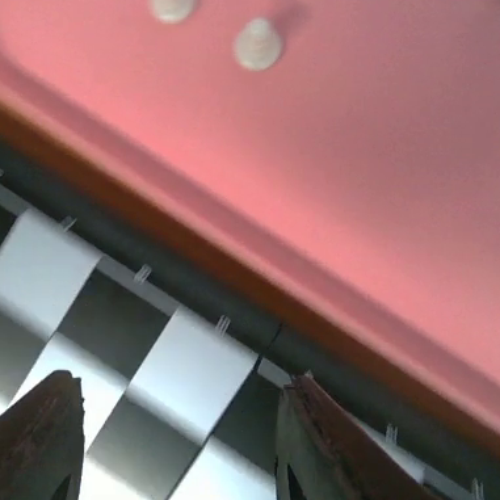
Q: For the fingertips to meet the white pawn near (x=259, y=45), what sideways, vertical and forward/back shift is required?
(A) right: 2.5 cm, up: 4.9 cm and forward: 11.7 cm
(B) right: 2.5 cm, down: 4.9 cm and forward: 11.7 cm
(C) left: 2.5 cm, up: 4.9 cm and forward: 11.7 cm
(D) left: 2.5 cm, down: 4.9 cm and forward: 11.7 cm
A: A
Q: how much further forward from the jaw tips to the pink tray near (x=402, y=175)
(A) 17.4 cm
(B) 9.5 cm
A: B
Q: Give me the in-plane correction for aiming the gripper at the pink tray near (x=402, y=175).
(A) right: 7.4 cm and up: 1.0 cm
(B) left: 7.4 cm and up: 1.0 cm
A: A
